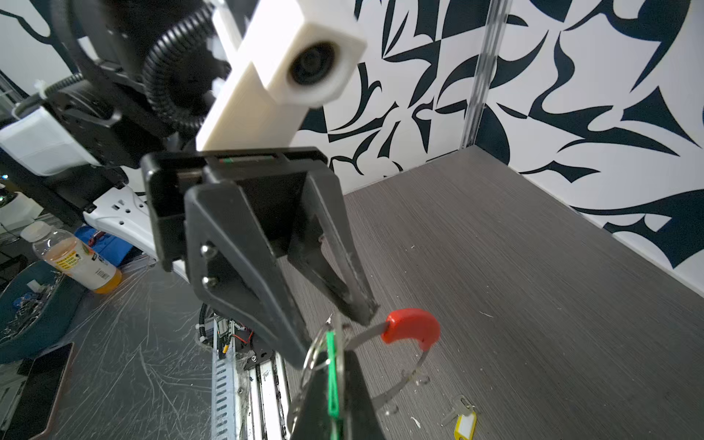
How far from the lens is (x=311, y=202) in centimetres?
14.6

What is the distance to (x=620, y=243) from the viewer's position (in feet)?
1.659

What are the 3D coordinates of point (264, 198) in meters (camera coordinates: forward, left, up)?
(0.136, 0.039, 0.012)

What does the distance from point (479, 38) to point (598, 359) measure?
0.710 meters

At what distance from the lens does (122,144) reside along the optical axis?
188mm

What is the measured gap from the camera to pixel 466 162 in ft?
2.450

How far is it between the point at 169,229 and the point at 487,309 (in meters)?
0.515

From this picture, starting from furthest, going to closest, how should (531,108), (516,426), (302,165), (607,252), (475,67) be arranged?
1. (475,67)
2. (531,108)
3. (607,252)
4. (516,426)
5. (302,165)

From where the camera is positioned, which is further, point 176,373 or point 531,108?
point 531,108

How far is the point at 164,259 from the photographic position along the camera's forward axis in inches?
5.45

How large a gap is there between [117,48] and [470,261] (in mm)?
590

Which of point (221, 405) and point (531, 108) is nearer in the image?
point (221, 405)

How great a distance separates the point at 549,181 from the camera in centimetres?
63.6

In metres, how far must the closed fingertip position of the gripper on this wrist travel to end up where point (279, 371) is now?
0.413

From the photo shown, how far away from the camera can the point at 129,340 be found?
1.715 feet

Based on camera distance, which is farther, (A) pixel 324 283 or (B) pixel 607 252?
(B) pixel 607 252

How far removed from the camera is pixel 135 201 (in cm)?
37.1

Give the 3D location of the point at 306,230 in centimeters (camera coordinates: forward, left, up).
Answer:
(15.7, 1.9, -0.5)

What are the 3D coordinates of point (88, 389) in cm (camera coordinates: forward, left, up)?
(46.8, 47.0, -29.9)

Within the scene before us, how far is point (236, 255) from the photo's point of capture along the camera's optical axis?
106mm

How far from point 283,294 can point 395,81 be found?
0.685 metres

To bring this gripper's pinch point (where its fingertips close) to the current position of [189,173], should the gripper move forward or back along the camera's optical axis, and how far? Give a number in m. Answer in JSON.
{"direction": "forward", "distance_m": 0.025}

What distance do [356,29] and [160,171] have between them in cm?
10.0

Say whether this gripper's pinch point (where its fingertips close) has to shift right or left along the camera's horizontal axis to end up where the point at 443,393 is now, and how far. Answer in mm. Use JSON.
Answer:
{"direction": "right", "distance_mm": 171}

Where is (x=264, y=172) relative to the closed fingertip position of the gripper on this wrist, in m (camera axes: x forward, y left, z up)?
(0.035, 0.036, 0.074)

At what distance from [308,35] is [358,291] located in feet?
0.337

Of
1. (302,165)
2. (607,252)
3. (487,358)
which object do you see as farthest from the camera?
(607,252)
